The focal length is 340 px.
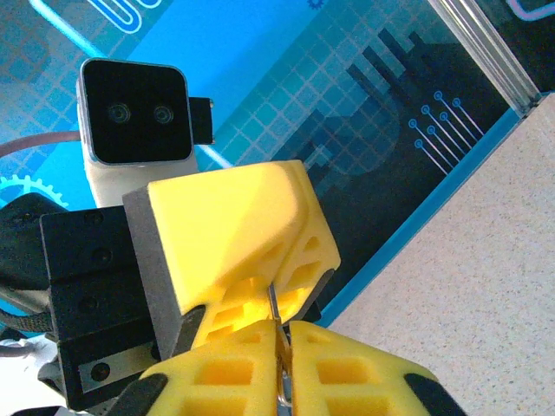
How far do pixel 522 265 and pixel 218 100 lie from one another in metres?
0.539

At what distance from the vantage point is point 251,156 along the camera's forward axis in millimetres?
649

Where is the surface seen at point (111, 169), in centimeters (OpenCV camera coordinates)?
(-7.1, -1.8, 14.4)

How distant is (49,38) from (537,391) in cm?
81.5

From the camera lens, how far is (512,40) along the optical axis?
0.620m

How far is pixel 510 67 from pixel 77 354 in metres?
0.818

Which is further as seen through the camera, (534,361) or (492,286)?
(492,286)

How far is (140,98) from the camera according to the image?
0.471 ft

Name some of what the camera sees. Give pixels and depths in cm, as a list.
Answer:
- key (274, 303): 9.6 cm

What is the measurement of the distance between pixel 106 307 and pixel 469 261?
52.5 cm

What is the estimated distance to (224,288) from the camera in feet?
0.261

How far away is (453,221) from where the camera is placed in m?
0.596

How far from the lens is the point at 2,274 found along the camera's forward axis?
0.559ft

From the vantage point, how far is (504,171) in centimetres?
57.9

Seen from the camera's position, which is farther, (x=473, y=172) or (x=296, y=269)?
(x=473, y=172)

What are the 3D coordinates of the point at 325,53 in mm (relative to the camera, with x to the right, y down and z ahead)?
(87, -294, 626)

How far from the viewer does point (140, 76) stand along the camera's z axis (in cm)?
14.3

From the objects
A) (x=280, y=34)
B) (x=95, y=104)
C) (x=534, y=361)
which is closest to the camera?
(x=95, y=104)
